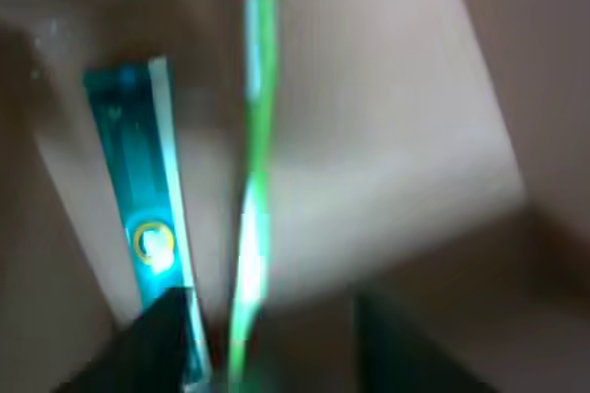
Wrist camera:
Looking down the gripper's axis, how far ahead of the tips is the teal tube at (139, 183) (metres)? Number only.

0.068

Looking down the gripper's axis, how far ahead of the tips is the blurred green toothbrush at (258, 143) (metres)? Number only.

0.089

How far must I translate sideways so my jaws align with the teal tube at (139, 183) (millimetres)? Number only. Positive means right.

-45

